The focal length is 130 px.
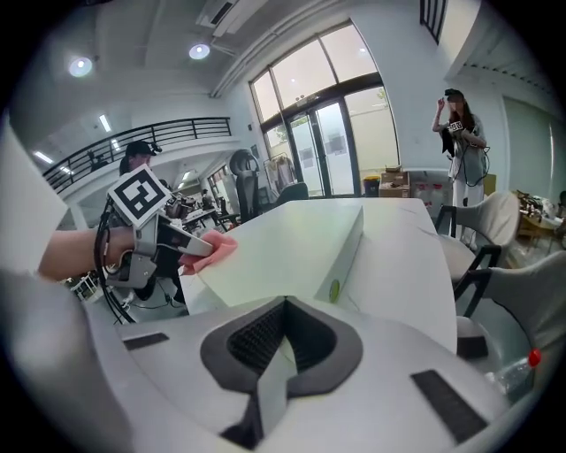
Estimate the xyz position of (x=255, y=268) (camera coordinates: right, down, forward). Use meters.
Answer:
(-0.043, 0.054, 0.180)

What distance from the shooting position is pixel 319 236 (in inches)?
8.49

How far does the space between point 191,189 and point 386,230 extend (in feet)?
20.392

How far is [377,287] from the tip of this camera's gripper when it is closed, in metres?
0.148

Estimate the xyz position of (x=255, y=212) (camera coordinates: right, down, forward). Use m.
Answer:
(-0.246, -0.139, 1.052)

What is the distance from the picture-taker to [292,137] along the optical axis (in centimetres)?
303.0

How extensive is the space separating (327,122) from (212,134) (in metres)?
3.346

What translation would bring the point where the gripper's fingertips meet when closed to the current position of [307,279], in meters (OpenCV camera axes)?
(0.031, 0.003, 0.038)

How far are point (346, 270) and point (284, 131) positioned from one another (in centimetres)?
389.9

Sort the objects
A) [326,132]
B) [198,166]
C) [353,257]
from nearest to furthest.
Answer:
[353,257], [326,132], [198,166]

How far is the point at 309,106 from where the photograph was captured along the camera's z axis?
235.3 centimetres

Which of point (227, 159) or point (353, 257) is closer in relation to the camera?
point (353, 257)

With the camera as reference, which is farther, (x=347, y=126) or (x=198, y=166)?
(x=198, y=166)

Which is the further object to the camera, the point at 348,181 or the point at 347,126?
the point at 348,181

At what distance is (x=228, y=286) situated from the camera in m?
0.156

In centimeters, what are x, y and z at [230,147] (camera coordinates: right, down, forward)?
(-173.3, -259.5, 360.9)

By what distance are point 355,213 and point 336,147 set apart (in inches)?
121.05

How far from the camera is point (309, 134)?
9.020 ft

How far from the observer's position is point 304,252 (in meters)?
0.187

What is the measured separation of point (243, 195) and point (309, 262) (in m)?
0.623

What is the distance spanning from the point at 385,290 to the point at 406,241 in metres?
0.143

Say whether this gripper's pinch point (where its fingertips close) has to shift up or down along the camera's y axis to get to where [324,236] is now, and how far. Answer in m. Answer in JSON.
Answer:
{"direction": "up", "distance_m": 0.042}

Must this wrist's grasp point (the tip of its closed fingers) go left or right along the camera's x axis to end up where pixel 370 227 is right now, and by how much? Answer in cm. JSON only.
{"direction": "right", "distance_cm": 22.3}

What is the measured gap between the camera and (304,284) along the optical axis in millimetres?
140

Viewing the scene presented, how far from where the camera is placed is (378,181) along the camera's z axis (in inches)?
82.22

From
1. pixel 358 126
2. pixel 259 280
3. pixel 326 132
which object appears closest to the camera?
pixel 259 280

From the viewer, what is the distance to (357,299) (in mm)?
153
